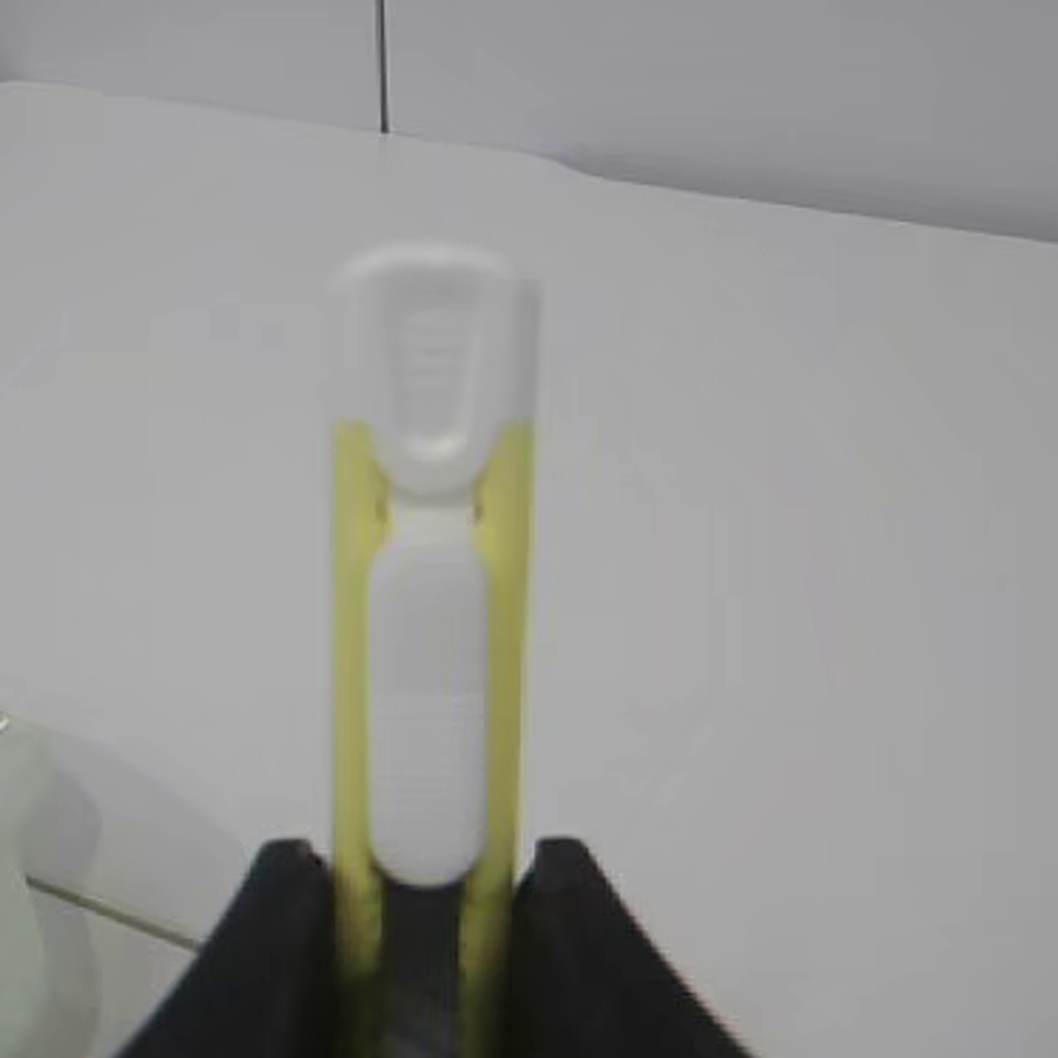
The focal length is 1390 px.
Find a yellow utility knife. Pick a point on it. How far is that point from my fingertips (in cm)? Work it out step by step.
Where the fingertips would meet: pixel (412, 881), depth ≈ 12.1 cm
Yellow utility knife: pixel (436, 317), depth ≈ 9.9 cm
Ahead = object depth − fingertip depth = 9.9 − 12.1 = -2.2 cm
Right of the fingertips ≈ 0.2 cm
Down from the fingertips ≈ -4.5 cm
Distance = √(ahead² + right² + down²) = √((-2.2)² + 0.2² + (-4.5)²) = 5.0 cm
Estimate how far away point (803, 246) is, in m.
0.71
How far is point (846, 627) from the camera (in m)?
0.44
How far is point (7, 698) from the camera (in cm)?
42.0
